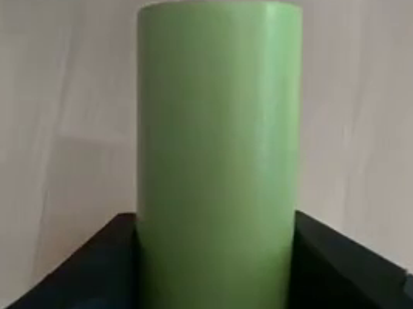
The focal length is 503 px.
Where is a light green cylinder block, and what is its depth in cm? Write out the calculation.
Pixel: (220, 156)
Endpoints: (138, 182), (296, 182)
Size in pixels = 296 - 138 = 158 px
Actual size ≈ 2.8 cm
Distance from the camera = focal length × actual size / size in pixels = 503 × 2.8 / 158 = 8.9 cm
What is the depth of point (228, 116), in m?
0.08
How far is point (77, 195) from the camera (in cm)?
23.8
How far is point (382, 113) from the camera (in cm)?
24.1
